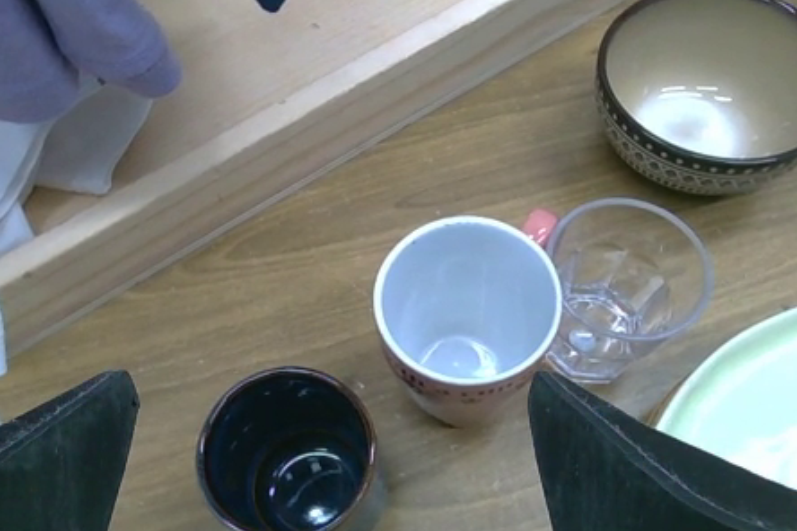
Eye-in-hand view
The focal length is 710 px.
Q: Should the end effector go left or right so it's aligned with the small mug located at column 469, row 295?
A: right
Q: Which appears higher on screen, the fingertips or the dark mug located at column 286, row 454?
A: the fingertips
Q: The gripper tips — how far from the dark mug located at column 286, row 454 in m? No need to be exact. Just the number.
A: 0.17
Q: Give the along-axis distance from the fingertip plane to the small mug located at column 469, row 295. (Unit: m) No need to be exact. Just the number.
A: 0.12
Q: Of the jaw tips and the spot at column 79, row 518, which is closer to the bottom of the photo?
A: the spot at column 79, row 518
